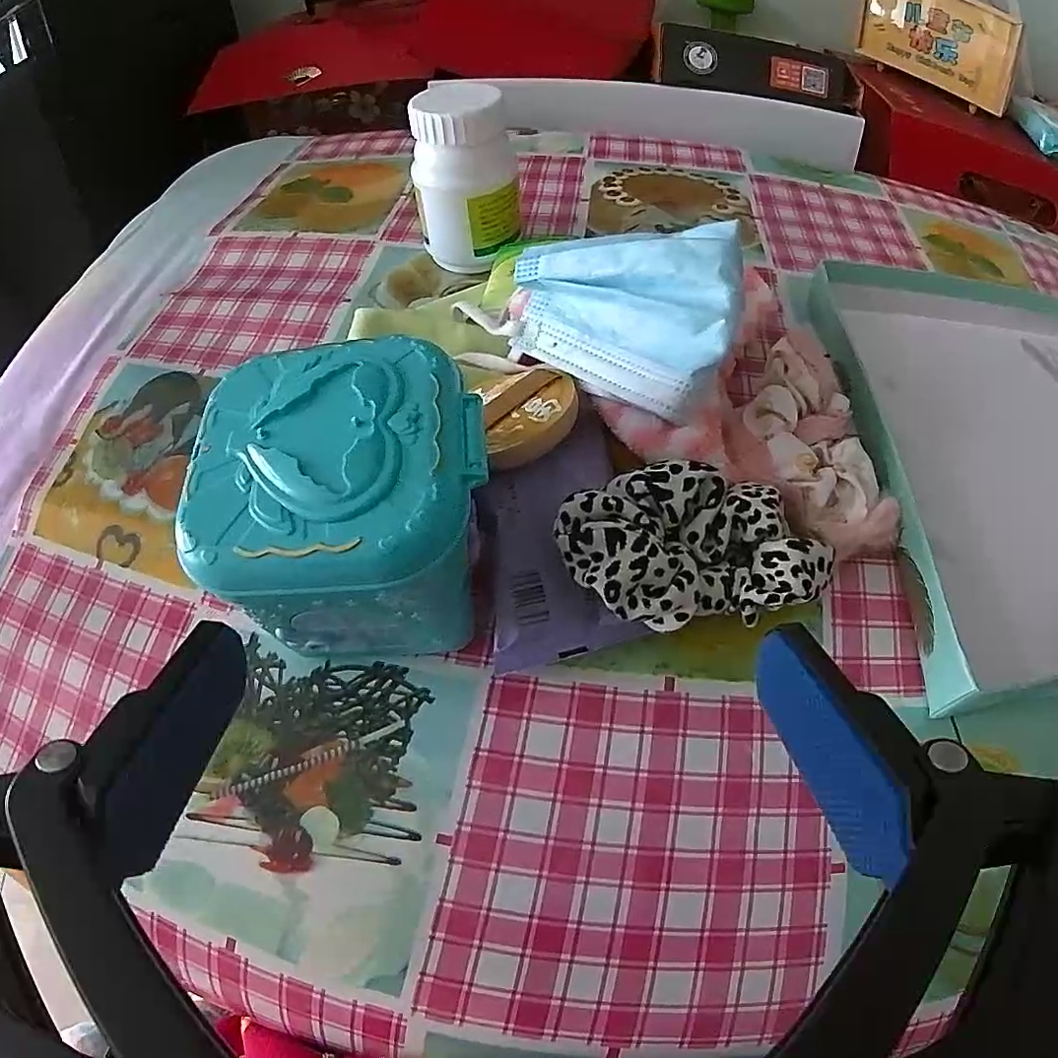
Question: After mirroring the image top-to-bottom, which would appear higher, the face masks seen at (633, 325) or the purple packet seen at (535, 566)?
Answer: The purple packet.

Question: If rows were numbered upward starting from the bottom edge, which of the face masks seen at (633, 325) or the leopard scrunchie seen at (688, 542) would be in a higher-numbered row?
Answer: The face masks.

Question: Would tapping the leopard scrunchie seen at (688, 542) from the right move it closer to the middle of the image?
Answer: Yes.

Question: Assuming grippers parked at each side edge of the image and the closer one picks things up, will the right gripper pick up the teal case seen at (328, 488)?
Answer: No.

